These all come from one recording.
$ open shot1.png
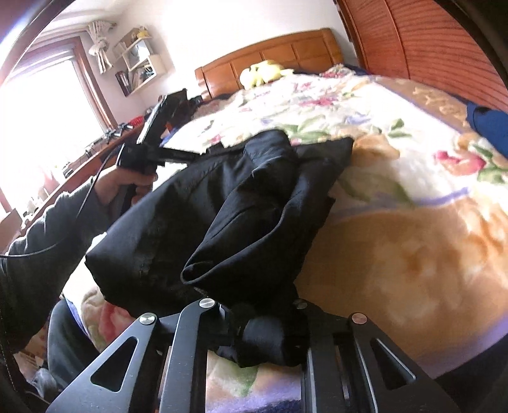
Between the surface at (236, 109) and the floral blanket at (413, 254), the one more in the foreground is the floral blanket at (413, 254).
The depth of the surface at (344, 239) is 18.3 centimetres.
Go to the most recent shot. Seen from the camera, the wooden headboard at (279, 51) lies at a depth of 125.6 centimetres.
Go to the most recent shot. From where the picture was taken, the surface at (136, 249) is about 15.0 centimetres away.
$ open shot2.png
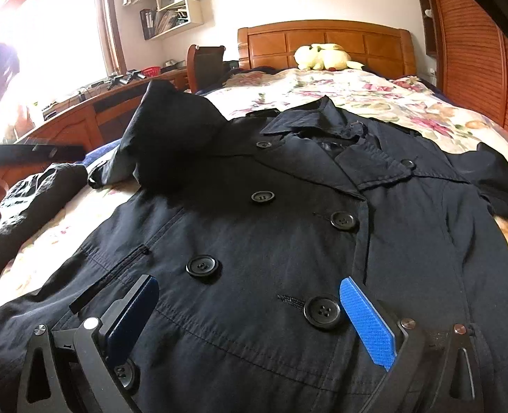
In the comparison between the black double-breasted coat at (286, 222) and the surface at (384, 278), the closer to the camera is the surface at (384, 278).
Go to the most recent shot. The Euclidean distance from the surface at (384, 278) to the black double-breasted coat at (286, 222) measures 9.5 centimetres.
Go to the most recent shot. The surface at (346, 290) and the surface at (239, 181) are 17.8 centimetres apart.
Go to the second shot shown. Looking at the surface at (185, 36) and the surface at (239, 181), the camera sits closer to the surface at (239, 181).
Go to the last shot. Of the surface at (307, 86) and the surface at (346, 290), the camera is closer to the surface at (346, 290).
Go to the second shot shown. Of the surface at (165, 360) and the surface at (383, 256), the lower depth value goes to the surface at (165, 360).
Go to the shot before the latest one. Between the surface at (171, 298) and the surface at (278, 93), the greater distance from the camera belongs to the surface at (278, 93).
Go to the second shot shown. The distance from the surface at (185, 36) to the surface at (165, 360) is 230.0 centimetres.
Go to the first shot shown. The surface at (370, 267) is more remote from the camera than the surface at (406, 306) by 3.9 centimetres.
